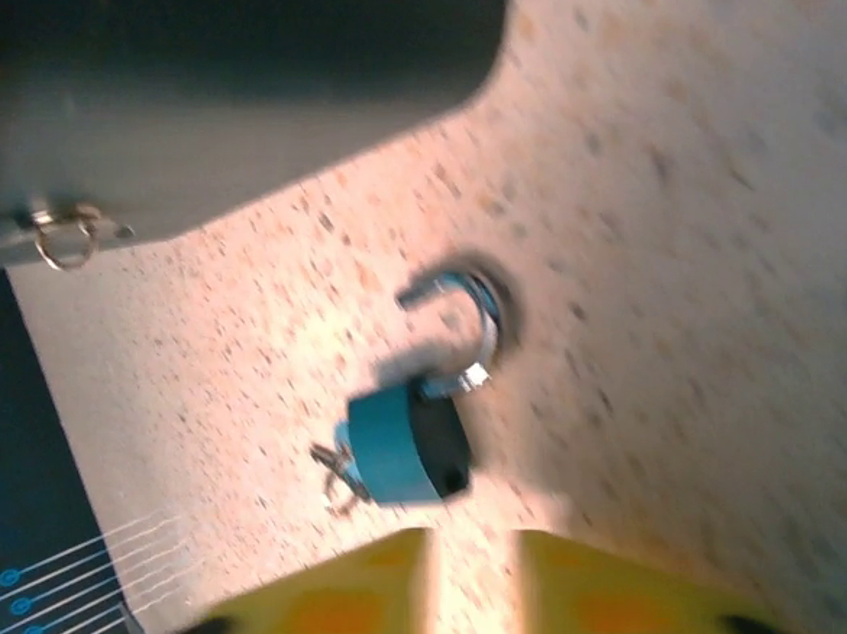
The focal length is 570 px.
- distance camera to the shackle located at column 488, row 333 (inches): 4
